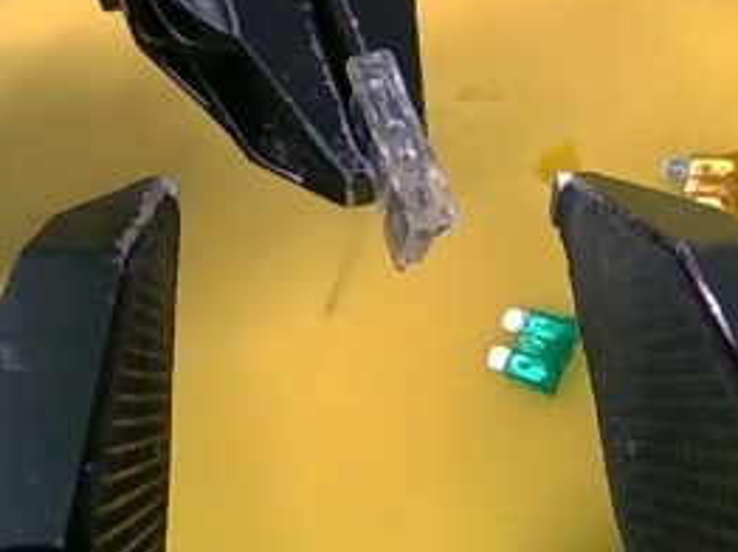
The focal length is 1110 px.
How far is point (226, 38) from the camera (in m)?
0.12
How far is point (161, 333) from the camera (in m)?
0.08
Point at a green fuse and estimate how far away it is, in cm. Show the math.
Position in the image: (547, 336)
Edges: (520, 381), (547, 313)
Size in the image = sqrt((547 - 520)^2 + (381 - 313)^2) = 73 px
Real size ≈ 1.7 cm
Distance = focal length * real size / size in the image = 1110 * 1.7 / 73 = 25.8 cm
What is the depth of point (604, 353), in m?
0.10
